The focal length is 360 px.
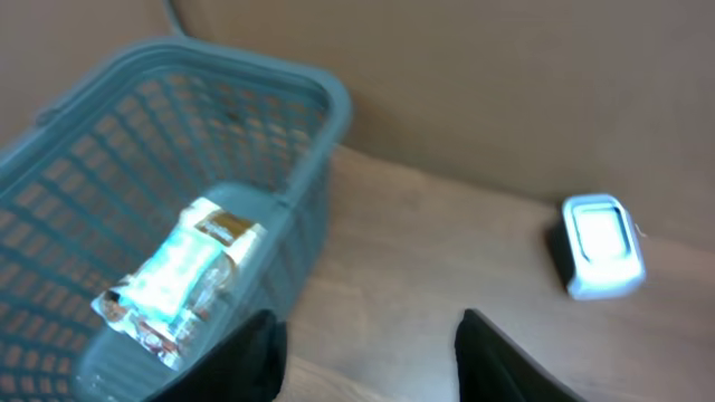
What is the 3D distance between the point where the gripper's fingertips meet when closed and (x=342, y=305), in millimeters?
461

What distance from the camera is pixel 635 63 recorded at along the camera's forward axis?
1.351 feet

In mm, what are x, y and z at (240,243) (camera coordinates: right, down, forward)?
(-175, 62, 537)

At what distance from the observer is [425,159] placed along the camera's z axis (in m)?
0.672

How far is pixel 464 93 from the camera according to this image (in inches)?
20.96

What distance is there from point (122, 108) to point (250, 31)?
0.262 m

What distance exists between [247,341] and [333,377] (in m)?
0.459

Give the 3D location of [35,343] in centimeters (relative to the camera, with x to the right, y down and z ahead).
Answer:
(-36.9, 16.1, 41.0)

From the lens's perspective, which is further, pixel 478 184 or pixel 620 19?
pixel 478 184

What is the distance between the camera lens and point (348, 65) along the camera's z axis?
1.898ft

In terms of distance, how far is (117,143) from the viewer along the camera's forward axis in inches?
17.37

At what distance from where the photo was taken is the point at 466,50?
481mm

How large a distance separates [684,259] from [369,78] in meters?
0.579

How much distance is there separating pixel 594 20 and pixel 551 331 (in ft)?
1.318

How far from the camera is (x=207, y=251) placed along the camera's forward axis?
498mm

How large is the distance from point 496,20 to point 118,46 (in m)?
0.580

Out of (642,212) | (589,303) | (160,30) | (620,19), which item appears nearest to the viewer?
(620,19)

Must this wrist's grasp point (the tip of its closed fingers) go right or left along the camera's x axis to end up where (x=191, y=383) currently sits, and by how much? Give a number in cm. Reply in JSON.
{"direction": "left", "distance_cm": 2.6}

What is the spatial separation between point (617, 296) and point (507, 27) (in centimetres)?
42.3

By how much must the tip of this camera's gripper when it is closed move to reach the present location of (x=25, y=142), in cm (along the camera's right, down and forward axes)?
(-32.8, -9.3, 25.9)

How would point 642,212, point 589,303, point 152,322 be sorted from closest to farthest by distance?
point 152,322
point 589,303
point 642,212

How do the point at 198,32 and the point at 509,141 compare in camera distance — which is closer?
the point at 509,141

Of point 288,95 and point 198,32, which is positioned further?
point 198,32

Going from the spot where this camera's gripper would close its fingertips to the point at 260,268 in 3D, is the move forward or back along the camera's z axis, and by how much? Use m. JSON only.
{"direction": "forward", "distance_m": 0.188}

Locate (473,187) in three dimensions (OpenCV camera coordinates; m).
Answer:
(0.208, -0.027, 0.658)

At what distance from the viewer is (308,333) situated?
0.517m

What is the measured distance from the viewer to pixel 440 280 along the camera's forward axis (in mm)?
559
